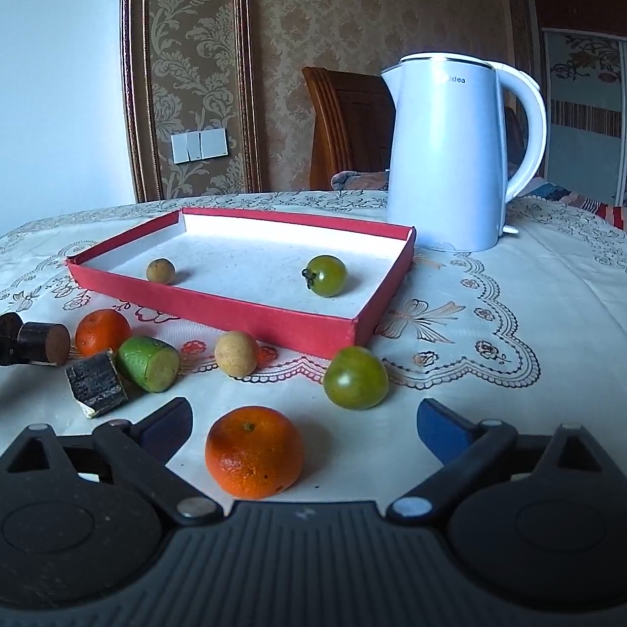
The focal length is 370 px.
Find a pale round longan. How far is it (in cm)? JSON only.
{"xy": [237, 354], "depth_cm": 21.6}
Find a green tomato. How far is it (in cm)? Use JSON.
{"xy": [356, 377], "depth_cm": 18.3}
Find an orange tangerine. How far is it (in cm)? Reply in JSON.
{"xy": [254, 451], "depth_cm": 13.9}
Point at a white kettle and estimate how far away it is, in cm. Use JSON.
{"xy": [454, 158], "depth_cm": 36.1}
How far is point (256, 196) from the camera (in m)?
0.673
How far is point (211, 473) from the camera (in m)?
0.144
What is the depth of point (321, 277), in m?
0.287
